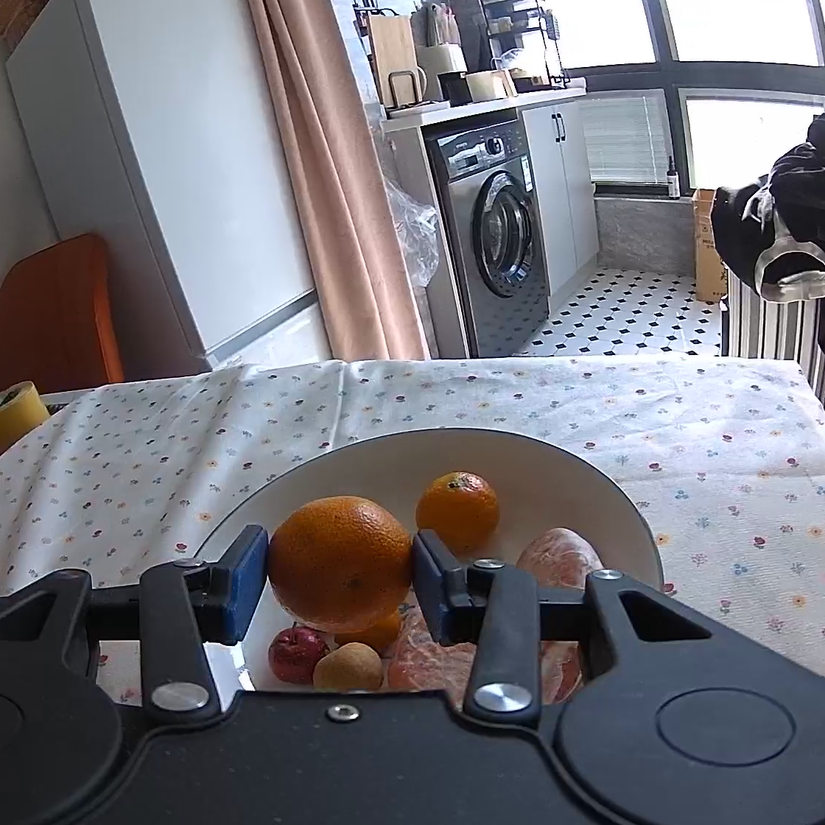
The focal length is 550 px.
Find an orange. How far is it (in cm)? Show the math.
Pixel: (340, 557)
Edges: (337, 632), (340, 496)
Apparent span = √((340 − 337)² + (632 − 496)²) = 136 px
True span ≈ 3.3 cm
Distance = focal length × true span ÷ apparent span = 550 × 3.3 ÷ 136 = 13.3 cm
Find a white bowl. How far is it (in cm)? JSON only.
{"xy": [545, 487], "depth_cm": 24.7}
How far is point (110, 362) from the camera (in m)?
1.03
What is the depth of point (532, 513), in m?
0.25
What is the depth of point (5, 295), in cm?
116.6
